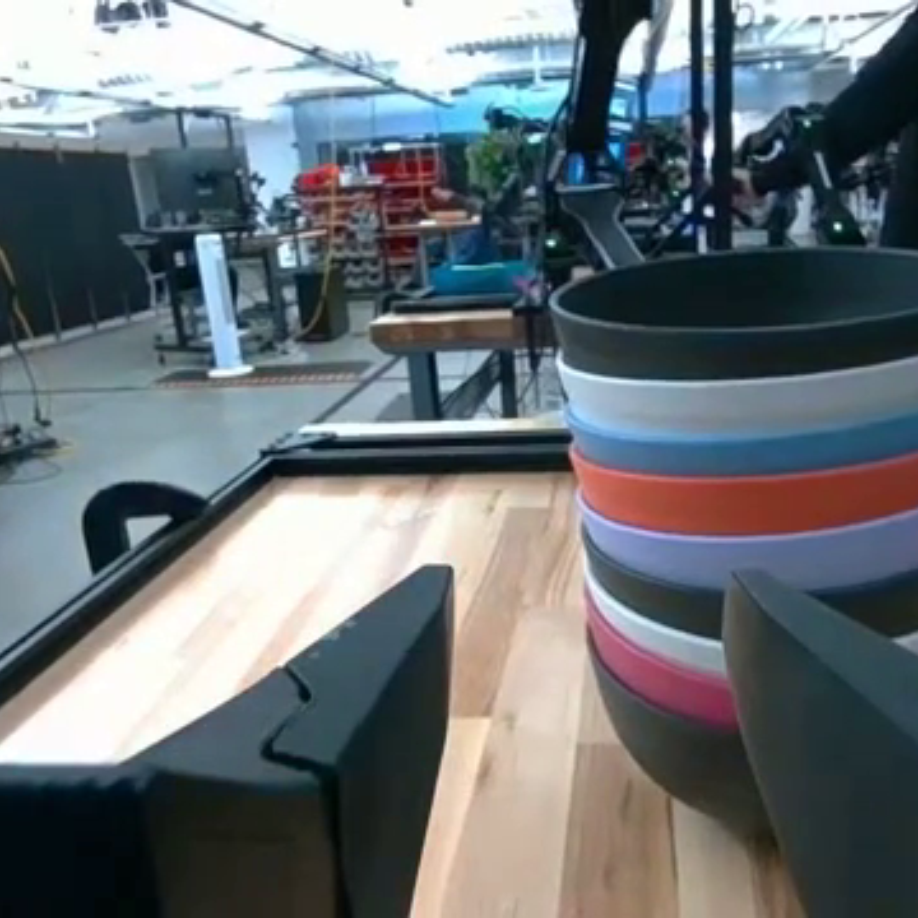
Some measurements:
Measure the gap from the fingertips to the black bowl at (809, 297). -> 10 inches
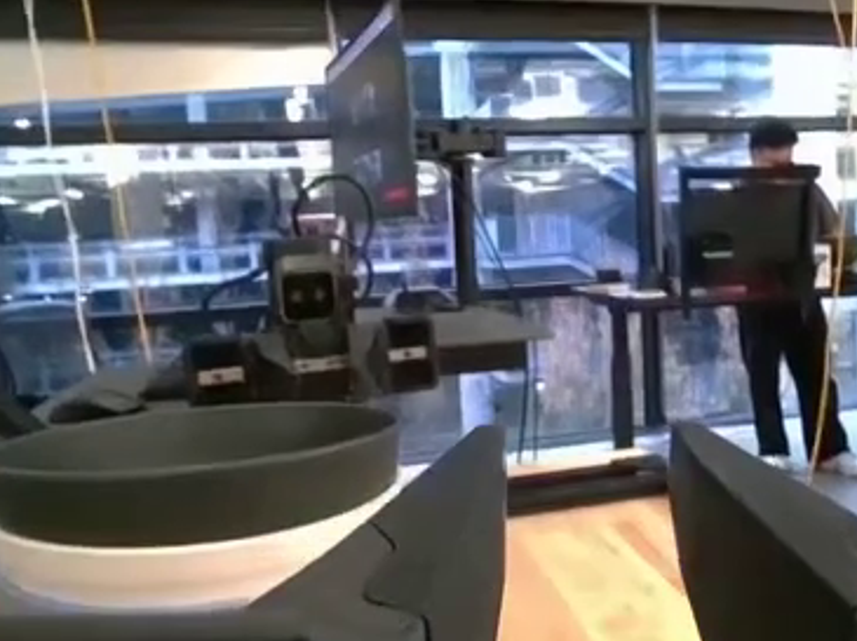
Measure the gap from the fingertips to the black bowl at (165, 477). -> 7 inches
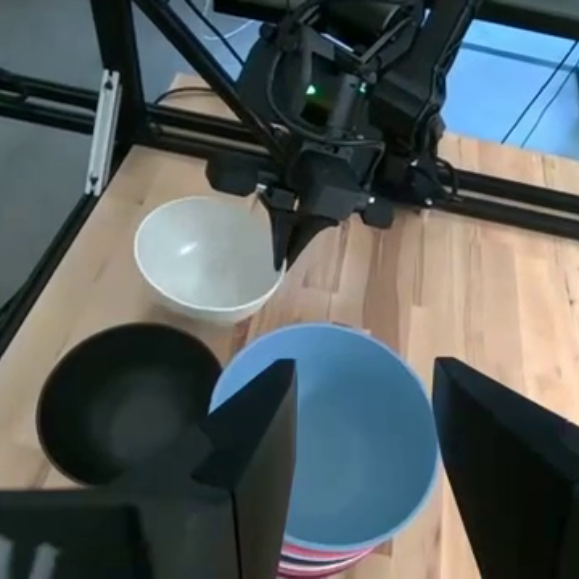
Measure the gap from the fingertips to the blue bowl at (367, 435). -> 11 inches
